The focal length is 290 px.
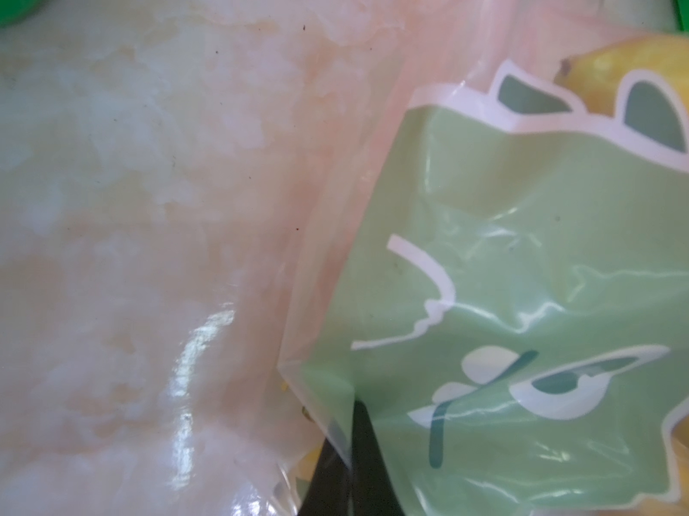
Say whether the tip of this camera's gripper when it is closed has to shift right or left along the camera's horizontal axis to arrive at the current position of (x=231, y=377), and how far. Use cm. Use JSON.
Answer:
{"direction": "left", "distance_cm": 5.1}

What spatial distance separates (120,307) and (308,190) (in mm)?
89

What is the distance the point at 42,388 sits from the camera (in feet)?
0.36

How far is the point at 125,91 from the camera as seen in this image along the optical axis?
0.12 m

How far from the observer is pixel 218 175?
0.428 ft

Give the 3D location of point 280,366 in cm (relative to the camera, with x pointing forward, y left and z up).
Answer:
(13.1, 2.9, -4.5)

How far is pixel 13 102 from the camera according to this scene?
0.11 m

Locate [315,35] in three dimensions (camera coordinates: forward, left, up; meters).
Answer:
(0.148, 0.014, 0.108)

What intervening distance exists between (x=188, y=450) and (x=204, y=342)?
1.57 inches

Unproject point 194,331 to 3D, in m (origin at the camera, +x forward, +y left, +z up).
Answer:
(0.123, 0.062, -0.029)

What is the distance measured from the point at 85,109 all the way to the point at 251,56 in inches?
2.83

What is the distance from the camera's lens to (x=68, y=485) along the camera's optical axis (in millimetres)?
109

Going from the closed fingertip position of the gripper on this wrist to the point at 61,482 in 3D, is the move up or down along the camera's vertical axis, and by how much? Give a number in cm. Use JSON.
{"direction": "down", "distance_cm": 2.7}

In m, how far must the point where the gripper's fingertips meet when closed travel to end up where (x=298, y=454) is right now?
0.05

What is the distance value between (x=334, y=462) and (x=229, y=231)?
96mm

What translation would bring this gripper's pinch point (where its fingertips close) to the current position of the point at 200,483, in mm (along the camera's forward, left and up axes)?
(24, 61, -36)

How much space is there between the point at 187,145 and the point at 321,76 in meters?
0.07

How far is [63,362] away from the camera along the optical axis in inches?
4.38

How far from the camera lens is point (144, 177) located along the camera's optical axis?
0.12 m

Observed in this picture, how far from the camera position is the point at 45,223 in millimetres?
113

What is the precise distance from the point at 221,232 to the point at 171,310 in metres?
0.04

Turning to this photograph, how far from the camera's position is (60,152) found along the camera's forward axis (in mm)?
116
